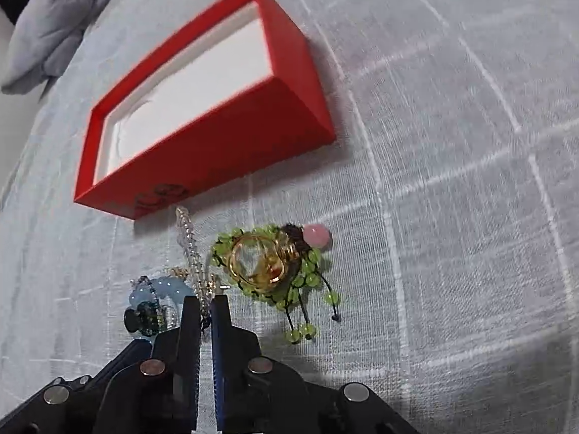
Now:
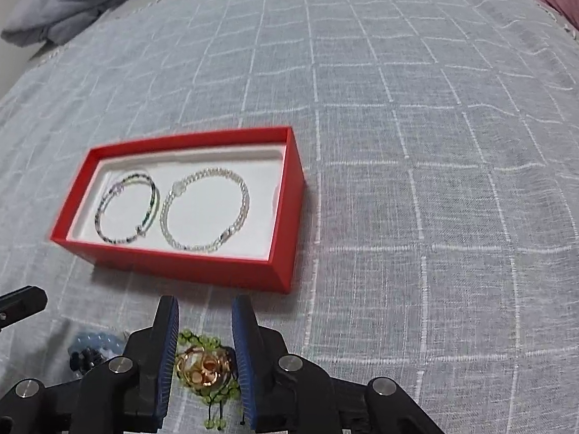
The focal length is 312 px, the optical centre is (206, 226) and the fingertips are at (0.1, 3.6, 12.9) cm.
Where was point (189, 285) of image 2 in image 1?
[225, 186]
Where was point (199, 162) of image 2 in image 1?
[189, 62]
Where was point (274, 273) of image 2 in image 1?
[295, 97]
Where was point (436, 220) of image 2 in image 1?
[453, 7]
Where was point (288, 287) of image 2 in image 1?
[331, 130]
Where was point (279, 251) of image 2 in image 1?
[287, 71]
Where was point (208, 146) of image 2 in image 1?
[190, 43]
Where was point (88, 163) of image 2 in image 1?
[93, 122]
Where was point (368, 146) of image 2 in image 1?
out of view
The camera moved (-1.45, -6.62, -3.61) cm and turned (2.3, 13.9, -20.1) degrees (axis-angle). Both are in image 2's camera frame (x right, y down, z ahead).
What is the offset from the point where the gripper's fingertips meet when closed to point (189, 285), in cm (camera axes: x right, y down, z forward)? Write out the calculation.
Same point in image 1: (225, 186)
Lens distortion: small
Without the rotation = (225, 186) rotated by (-2.3, -13.9, 20.1) degrees = (161, 194)
Shift in y = 194 - 285 = -91 px
Pixels from centre = 194 - 226 = -32 px
Depth = (focal length · move down - pixels from centre · move ahead) / shift = (312 · (-6.62) - (-32) · (-3.61)) / (-91) = (-2065.44 - 115.52) / (-91) = -2180.96 / (-91) = 24.0 cm
Right of the camera ≈ -1.4 cm
Down from the camera ≈ 4.7 cm
From the fingertips = (right, down, depth) - fingertips = (-1.4, 4.7, 24.0) - (0.1, 3.6, 12.9) = (-1.5, 1.1, 11.1) cm
Would closing now pinch that exact spot? no
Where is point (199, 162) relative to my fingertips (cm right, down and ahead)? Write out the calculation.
Same point in image 1: (189, 62)
Lens distortion: too large to triangulate
Depth ≈ 23.9 cm
Right of the camera = (x - centre x) · depth / focal length = (199 - 206) · 23.9 / 312 = -0.5 cm
Down from the camera = (y - centre y) · depth / focal length = (162 - 226) · 23.9 / 312 = -4.9 cm
From the fingertips = (right, down, depth) - fingertips = (-0.5, -4.9, 23.9) - (0.1, 3.6, 12.9) = (-0.6, -8.5, 11.0) cm
Would closing now pinch that exact spot? no
